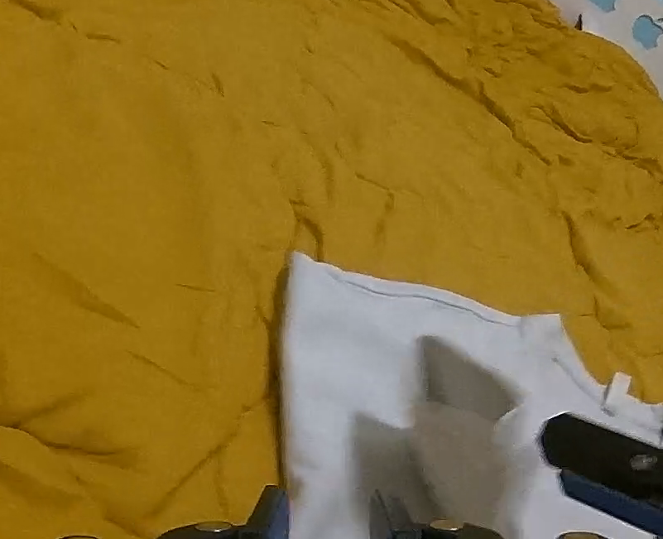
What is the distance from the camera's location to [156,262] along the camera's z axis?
0.913 feet

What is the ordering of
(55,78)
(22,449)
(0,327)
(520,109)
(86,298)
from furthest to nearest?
(520,109) → (55,78) → (86,298) → (0,327) → (22,449)

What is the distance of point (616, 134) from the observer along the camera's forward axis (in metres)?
1.12

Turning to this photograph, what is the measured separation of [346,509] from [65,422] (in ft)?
0.38

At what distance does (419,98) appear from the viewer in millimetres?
704

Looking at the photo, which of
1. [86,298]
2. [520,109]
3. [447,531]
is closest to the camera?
[447,531]

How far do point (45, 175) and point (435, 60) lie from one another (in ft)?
2.33

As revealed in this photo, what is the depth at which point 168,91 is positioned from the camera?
1.307ft

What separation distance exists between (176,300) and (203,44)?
1.013 feet

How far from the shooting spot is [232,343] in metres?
0.27

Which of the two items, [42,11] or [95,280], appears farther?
[42,11]

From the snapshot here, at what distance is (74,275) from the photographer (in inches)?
9.67

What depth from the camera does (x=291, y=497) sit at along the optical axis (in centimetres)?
22.7

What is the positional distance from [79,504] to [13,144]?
192mm

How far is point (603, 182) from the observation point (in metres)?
0.87

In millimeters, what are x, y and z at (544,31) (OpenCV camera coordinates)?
(442, -515, 1181)

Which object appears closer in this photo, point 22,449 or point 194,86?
point 22,449

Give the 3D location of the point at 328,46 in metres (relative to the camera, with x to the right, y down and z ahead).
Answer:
(-0.004, -0.253, 0.667)

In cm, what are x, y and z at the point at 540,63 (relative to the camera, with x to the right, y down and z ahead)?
(42.2, -43.1, 116.2)

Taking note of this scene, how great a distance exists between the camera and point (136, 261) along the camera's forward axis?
272mm

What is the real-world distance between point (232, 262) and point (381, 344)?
8.9 centimetres

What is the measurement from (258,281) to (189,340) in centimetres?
6.4

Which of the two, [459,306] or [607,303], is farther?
[607,303]
